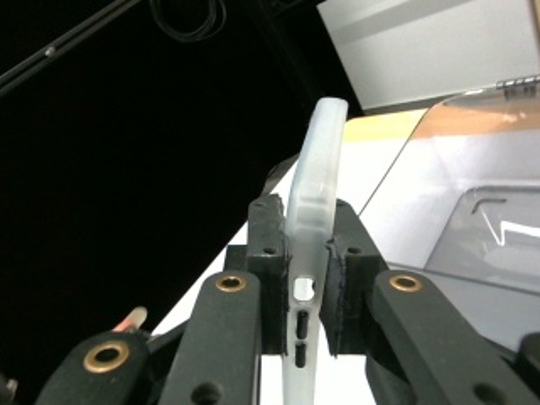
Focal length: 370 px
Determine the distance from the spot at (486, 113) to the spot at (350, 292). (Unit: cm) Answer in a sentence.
The distance from the spot at (486, 113) to the spot at (350, 292) is 27.5 cm.
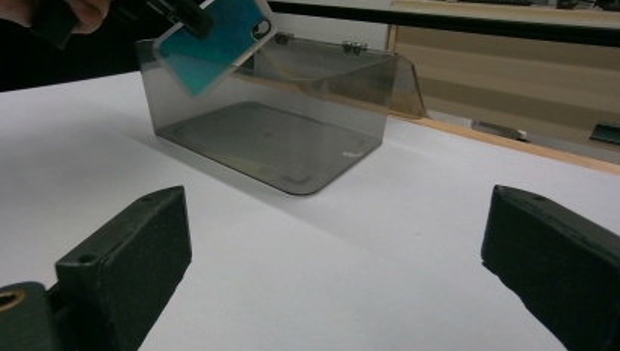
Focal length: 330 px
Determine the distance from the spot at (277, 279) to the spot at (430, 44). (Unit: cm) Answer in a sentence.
The distance from the spot at (277, 279) to the spot at (430, 44) is 140.5 cm.
